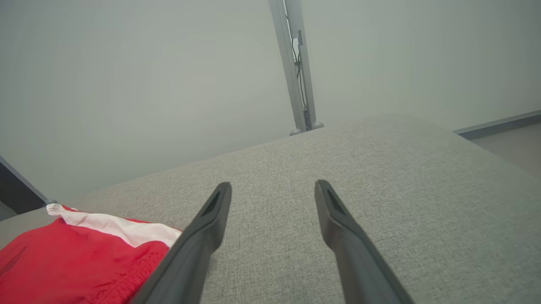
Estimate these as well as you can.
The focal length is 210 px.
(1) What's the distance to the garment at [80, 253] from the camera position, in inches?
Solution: roughly 9.1 in
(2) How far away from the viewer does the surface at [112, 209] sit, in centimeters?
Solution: roughly 32.1 cm
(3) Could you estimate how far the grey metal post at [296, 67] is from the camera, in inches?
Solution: roughly 23.4 in
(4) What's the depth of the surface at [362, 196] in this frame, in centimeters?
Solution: roughly 22.7 cm
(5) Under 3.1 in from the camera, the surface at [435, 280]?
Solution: no
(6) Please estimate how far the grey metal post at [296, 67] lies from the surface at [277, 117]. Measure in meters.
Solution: roughly 0.153 m
